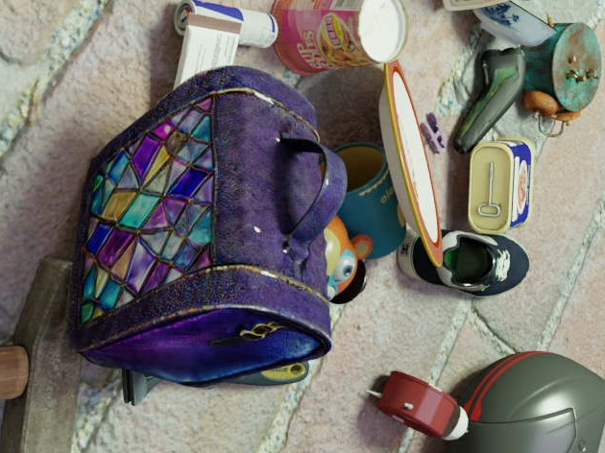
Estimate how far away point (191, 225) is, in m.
0.606
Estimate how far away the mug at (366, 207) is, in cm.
91.8
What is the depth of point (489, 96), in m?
1.054
